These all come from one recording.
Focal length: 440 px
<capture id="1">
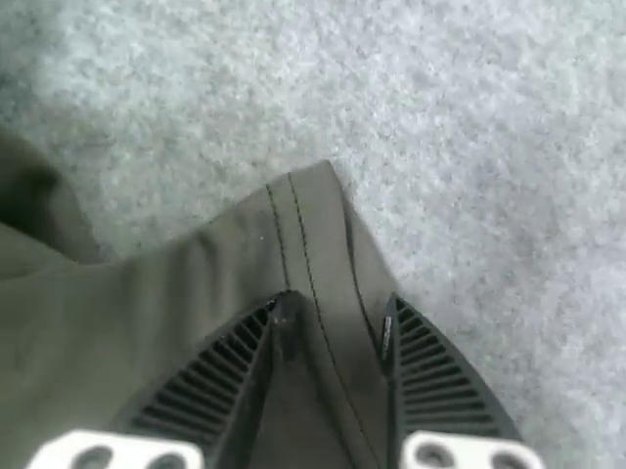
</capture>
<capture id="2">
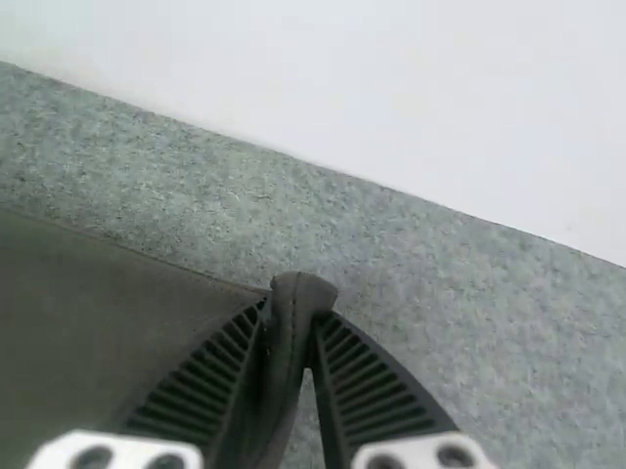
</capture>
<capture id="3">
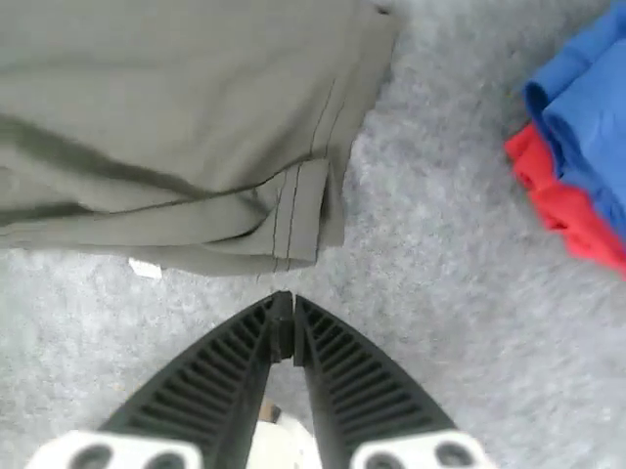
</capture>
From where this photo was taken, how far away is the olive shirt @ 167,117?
I'd say 20.0 centimeters.
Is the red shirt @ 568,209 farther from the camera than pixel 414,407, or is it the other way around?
The red shirt @ 568,209 is the more distant one.
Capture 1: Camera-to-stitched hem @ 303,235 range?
I'd say 11.8 centimeters.
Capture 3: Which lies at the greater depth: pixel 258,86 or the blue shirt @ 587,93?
Pixel 258,86 lies farther out.
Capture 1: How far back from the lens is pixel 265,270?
11.6 centimeters.
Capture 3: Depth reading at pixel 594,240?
19.7 centimeters from the camera.
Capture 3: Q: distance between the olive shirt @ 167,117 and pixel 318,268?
About 10.0 centimeters.
